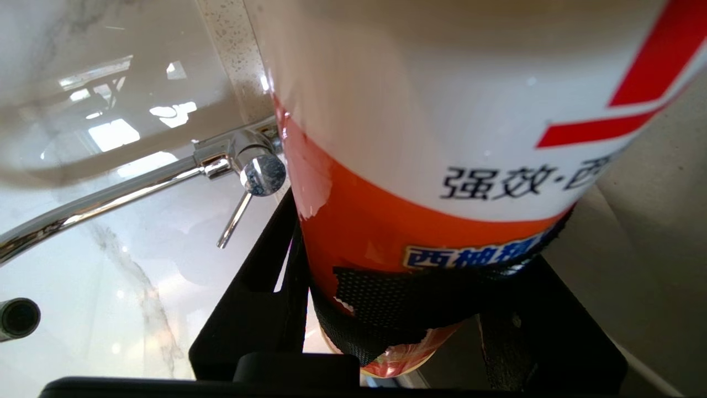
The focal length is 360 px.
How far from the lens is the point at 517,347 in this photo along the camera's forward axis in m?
0.08

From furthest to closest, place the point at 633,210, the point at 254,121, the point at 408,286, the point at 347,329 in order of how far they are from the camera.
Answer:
the point at 254,121 > the point at 633,210 > the point at 347,329 > the point at 408,286

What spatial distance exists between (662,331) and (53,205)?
2.158ft

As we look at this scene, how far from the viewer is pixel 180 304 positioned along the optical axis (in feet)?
1.78

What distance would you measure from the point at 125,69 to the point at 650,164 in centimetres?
50.5

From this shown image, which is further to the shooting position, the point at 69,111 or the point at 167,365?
the point at 167,365

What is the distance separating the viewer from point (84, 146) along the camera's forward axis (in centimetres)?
38.8

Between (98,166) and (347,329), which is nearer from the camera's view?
(347,329)

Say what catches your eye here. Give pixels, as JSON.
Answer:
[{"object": "detergent bottle", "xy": [442, 137]}]

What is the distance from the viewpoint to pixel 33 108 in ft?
1.15

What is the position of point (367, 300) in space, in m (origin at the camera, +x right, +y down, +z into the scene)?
(0.003, 0.022, 0.083)

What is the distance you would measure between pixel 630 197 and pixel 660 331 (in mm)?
144

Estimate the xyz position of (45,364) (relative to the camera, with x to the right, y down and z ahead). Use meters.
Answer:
(-0.424, 0.221, 0.487)

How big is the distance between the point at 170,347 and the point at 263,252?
59.0cm

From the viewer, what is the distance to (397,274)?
73mm

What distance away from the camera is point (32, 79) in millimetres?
339

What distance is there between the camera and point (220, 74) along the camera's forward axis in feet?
1.33

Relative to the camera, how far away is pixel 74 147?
0.38 metres
